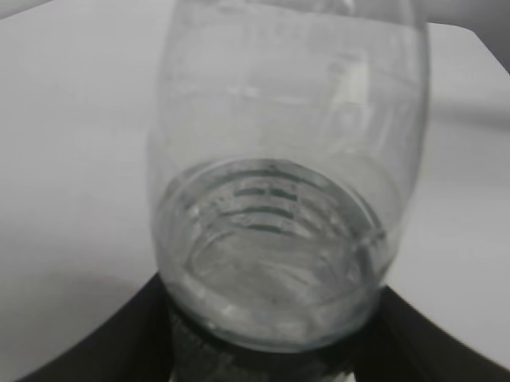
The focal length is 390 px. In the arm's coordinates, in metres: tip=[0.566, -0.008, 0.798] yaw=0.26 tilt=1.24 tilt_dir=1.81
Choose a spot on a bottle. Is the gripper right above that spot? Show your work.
Bottle: pixel (288, 137)
Spot straight below the gripper: (253, 377)
Gap right in the image ≈ 0.027 m
Gap up in the image ≈ 0.190 m
Image right, in the arm's axes = (cos(yaw), sin(yaw)) = (cos(0.26), sin(0.26)) = (0.966, 0.257)
Image up, in the arm's axes = (-sin(yaw), cos(yaw)) = (-0.257, 0.966)
Move = gap right × image right + gap up × image up = 0.027 × (0.966, 0.257) + 0.190 × (-0.257, 0.966) = (-0.023, 0.190) m
Goal = tip + move = (0.566, -0.008) + (-0.023, 0.190) = (0.543, 0.182) m
Length of the move = √((-0.023)² + 0.190²) = 0.191 m
Lined up (within 0.02 m)? 0.191 ≥ 0.02, so no
